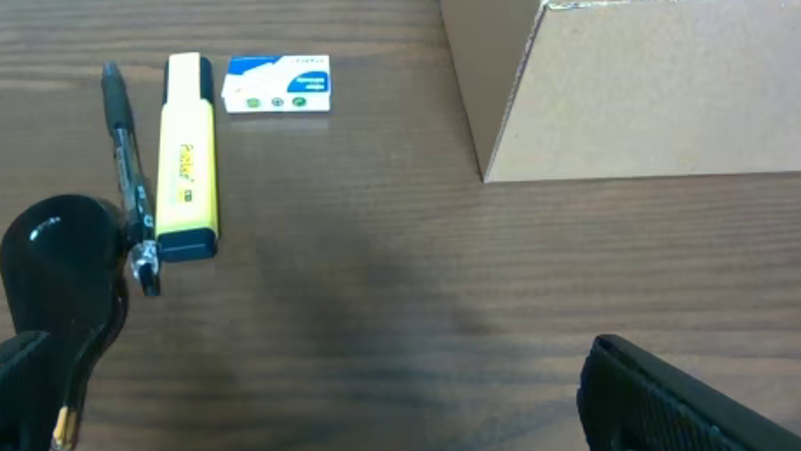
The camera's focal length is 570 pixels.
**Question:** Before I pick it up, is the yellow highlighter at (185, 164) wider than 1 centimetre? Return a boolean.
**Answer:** true

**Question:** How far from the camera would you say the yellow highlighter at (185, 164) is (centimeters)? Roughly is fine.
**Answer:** 25 centimetres.

